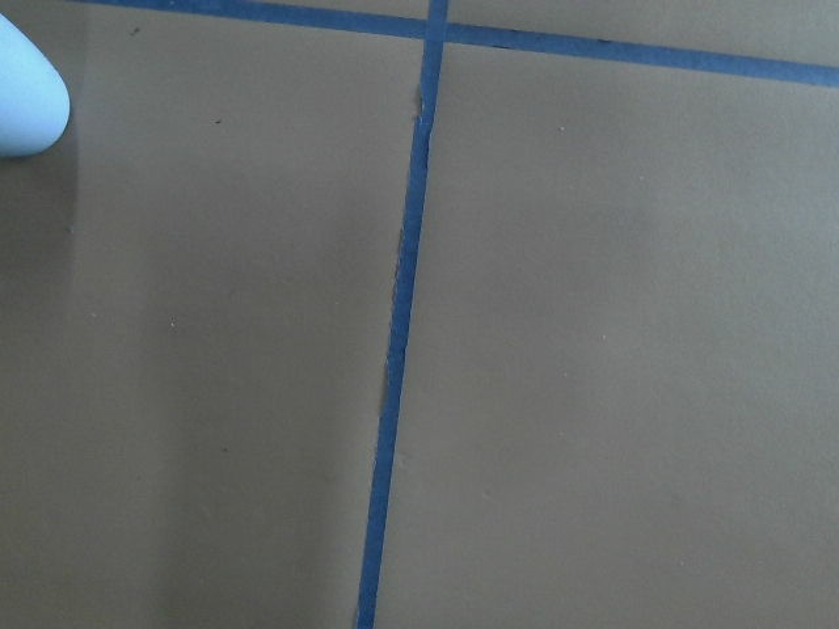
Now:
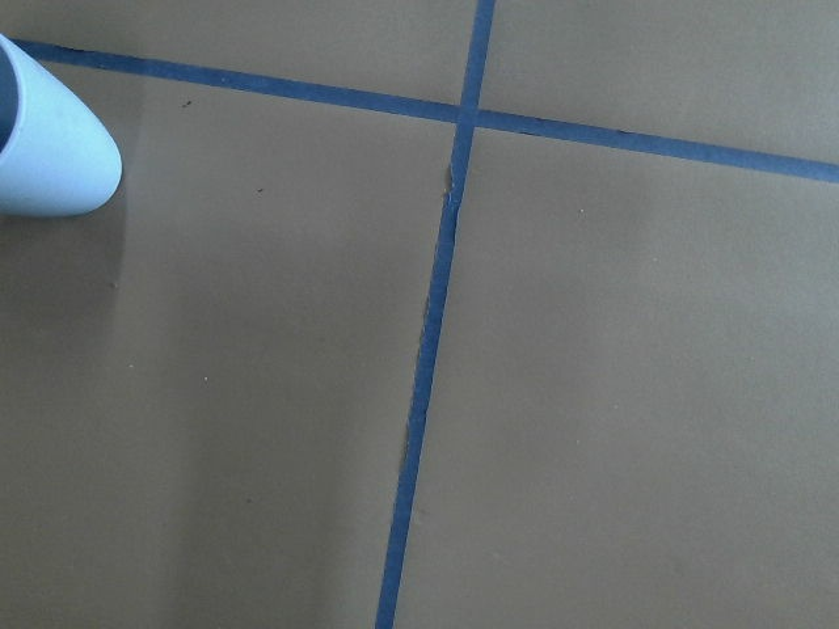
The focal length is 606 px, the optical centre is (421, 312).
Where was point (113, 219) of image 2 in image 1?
[64, 159]
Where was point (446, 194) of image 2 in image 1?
[416, 117]
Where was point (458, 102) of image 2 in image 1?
[425, 16]
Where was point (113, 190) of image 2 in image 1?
[62, 128]
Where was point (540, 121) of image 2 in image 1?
[514, 32]
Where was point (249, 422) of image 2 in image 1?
[220, 368]
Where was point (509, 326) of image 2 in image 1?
[488, 256]
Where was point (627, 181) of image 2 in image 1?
[609, 94]
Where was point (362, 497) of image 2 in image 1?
[342, 441]
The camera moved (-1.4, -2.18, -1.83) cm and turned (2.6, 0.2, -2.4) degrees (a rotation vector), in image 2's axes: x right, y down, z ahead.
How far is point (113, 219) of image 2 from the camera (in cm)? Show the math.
Same point in image 1: (64, 159)
Lens distortion: small
Corrected for the turn = (64, 159) rotated by (-2.6, -0.2, 2.4) degrees = (71, 173)
Disparity in y = 173 - 219 = -46 px
Pixels from centre = 173 - 312 = -139 px
Depth = (focal length · move down - pixels from centre · move ahead) / disparity = (606 · (-2.18) - (-139) · (-1.83)) / (-46) = (-1321.08 - 254.37) / (-46) = -1575.45 / (-46) = 34.2 cm
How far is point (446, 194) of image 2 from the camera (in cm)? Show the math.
Same point in image 1: (416, 117)
Lens distortion: small
Corrected for the turn = (416, 117) rotated by (-2.6, -0.2, 2.4) degrees = (421, 147)
Disparity in y = 147 - 194 = -47 px
Pixels from centre = 147 - 312 = -165 px
Depth = (focal length · move down - pixels from centre · move ahead) / disparity = (606 · (-2.18) - (-165) · (-1.83)) / (-47) = (-1321.08 - 301.95) / (-47) = -1623.03 / (-47) = 34.5 cm
